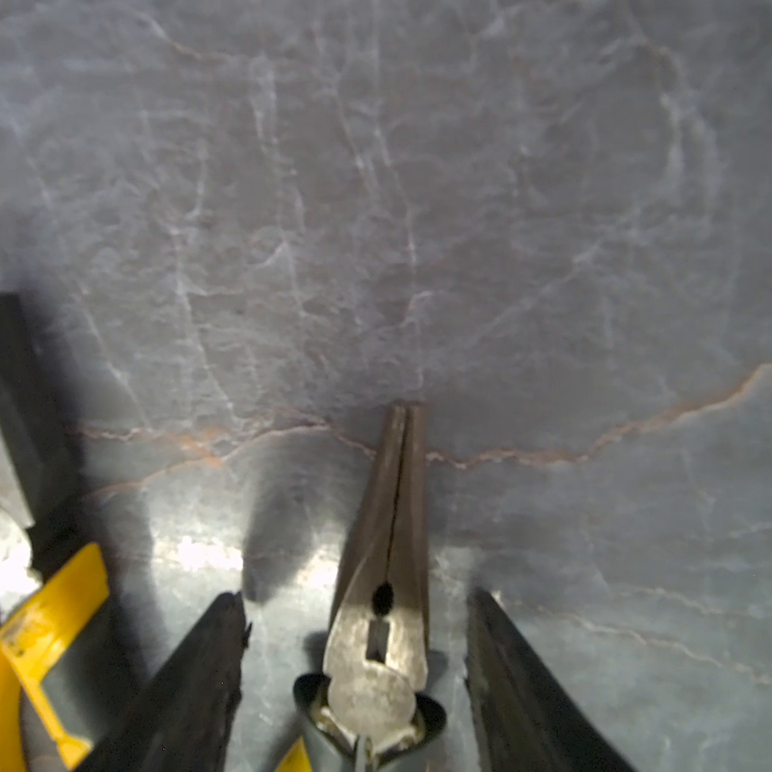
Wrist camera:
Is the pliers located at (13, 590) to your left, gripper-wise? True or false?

true

